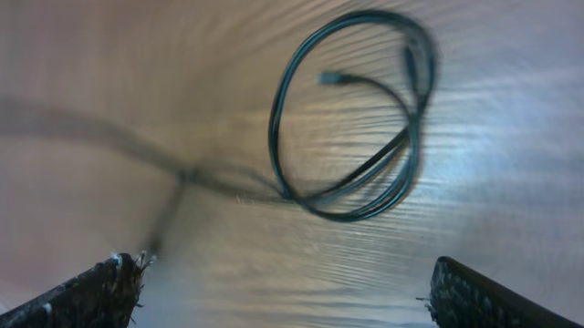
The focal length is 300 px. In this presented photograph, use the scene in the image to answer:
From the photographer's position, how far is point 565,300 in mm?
182

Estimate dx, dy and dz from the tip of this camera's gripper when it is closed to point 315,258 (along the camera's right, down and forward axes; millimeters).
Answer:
(24, 52, 174)

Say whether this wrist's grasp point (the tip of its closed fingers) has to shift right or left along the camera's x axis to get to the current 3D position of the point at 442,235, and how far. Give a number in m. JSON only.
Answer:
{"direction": "right", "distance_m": 0.114}

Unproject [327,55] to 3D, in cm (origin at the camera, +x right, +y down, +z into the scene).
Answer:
(3.5, -10.1, 27.8)

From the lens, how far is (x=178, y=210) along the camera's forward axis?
1.202 ft

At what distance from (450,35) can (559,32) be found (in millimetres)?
64

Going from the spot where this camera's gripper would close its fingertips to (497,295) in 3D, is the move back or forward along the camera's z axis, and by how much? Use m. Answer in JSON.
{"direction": "back", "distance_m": 0.026}

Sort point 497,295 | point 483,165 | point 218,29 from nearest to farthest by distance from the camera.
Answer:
point 497,295 < point 483,165 < point 218,29

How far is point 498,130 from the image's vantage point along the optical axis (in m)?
0.205

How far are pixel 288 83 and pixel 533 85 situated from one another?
194mm

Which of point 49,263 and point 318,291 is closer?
point 318,291

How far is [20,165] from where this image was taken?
0.630 m

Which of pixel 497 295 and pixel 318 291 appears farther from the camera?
pixel 318 291

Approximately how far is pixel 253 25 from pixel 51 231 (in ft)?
1.719

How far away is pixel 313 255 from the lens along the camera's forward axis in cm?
27.0

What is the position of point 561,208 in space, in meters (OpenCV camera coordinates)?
(0.172, 0.029, 0.186)

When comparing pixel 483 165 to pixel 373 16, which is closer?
pixel 483 165

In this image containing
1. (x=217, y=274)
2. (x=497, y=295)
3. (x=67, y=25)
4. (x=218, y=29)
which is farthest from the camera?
(x=67, y=25)

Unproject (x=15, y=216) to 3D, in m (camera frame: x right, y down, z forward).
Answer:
(-0.583, 0.114, 0.623)

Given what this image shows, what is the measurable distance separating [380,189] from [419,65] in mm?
105

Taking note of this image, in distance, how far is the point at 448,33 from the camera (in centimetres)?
22.6

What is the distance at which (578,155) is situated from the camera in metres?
0.184

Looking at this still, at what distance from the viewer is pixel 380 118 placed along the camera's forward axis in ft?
0.813

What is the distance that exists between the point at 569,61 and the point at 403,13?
0.118 m

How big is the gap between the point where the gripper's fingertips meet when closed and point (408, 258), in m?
0.168

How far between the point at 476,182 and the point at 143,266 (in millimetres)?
396

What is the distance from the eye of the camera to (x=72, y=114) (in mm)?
527
